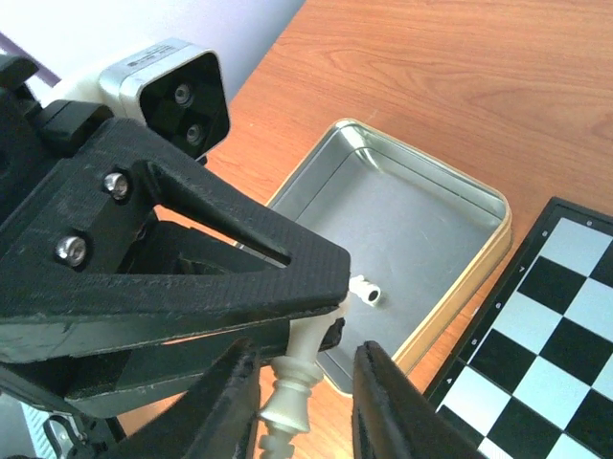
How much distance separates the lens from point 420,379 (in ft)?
0.954

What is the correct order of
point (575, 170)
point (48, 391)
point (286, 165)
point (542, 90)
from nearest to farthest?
point (48, 391) < point (575, 170) < point (542, 90) < point (286, 165)

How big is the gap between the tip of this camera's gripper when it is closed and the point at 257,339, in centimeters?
2.0

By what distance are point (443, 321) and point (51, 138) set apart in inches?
10.43

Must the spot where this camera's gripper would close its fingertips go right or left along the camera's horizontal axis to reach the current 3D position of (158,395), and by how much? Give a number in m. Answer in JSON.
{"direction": "left", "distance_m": 0.044}

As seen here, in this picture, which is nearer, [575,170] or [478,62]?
[575,170]

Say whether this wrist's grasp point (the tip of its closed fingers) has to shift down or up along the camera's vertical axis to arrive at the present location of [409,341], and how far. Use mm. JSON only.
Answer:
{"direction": "down", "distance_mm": 44}

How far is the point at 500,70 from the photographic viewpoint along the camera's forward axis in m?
0.356

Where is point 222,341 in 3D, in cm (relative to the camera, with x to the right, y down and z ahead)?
(-2.5, 3.4, 11.0)

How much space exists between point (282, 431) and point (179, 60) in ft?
0.423

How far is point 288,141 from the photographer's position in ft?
1.495

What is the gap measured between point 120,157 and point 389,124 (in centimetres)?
33.9

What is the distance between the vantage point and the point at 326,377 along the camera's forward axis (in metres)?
0.274

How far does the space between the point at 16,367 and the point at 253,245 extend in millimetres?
62

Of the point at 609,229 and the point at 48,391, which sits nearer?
the point at 48,391

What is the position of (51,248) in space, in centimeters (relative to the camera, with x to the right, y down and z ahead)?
(-5.4, 0.4, 7.9)

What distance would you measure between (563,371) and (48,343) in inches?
11.09

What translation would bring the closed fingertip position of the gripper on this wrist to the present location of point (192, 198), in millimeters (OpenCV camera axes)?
(-33, -41, 8)

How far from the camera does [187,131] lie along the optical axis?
157mm

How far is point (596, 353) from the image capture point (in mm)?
235

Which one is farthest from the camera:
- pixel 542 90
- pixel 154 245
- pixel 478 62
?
pixel 478 62

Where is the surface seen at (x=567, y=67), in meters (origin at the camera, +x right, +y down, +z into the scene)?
(0.231, -0.142, 0.327)

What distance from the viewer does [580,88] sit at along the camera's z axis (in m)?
0.314

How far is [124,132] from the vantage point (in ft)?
0.340

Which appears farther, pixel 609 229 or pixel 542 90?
pixel 542 90

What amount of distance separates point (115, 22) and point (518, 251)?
1.648ft

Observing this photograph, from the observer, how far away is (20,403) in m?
0.518
